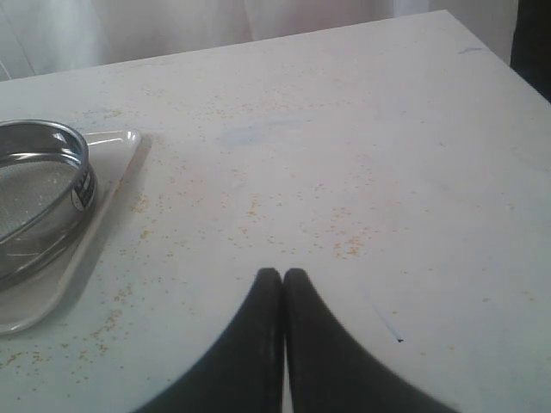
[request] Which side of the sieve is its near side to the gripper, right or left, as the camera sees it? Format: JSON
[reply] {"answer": "right"}
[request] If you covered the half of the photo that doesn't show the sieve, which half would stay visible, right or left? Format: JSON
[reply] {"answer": "left"}
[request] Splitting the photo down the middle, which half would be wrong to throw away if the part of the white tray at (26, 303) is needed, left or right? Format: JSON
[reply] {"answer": "left"}
